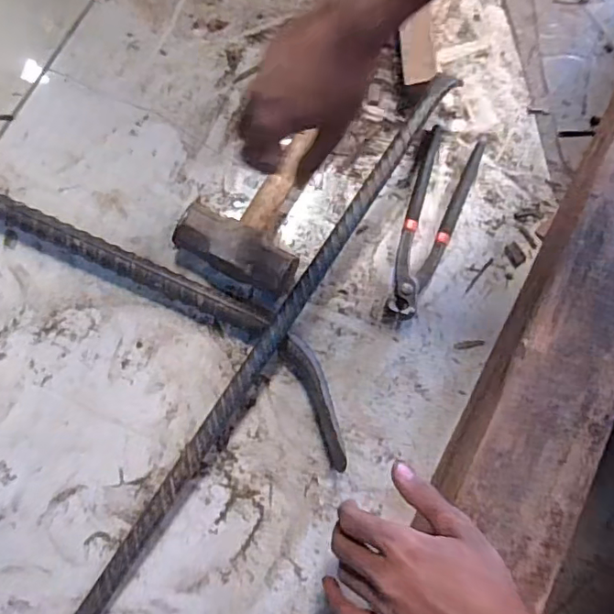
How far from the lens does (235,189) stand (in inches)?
22.32

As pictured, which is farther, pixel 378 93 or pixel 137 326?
pixel 378 93

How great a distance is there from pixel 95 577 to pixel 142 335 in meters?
0.217

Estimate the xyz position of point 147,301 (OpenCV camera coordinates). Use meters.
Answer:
(-0.161, -0.005, 0.528)

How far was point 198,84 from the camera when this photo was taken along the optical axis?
599 millimetres

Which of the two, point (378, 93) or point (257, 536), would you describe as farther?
point (378, 93)

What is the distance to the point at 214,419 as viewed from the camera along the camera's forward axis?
1.529 feet

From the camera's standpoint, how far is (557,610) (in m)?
0.481

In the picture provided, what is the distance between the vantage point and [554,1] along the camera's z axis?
676 millimetres

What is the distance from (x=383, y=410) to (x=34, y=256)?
1.245 ft

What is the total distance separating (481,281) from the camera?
563mm

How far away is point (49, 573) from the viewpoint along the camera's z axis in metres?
0.454

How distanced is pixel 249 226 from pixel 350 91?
7.76 inches

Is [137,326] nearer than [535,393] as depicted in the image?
No

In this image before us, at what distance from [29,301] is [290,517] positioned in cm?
32.7

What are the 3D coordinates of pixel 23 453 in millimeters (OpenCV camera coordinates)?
(-261, 134, 478)

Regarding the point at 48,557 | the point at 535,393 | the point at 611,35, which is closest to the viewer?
the point at 535,393

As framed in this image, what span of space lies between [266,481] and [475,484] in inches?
7.53

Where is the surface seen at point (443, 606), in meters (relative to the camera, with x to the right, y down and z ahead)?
(0.083, 0.185, 0.334)

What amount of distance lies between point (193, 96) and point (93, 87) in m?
0.112

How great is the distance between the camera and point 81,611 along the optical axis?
17.53 inches

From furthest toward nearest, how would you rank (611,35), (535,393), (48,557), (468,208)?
(611,35) → (468,208) → (48,557) → (535,393)

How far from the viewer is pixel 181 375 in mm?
512
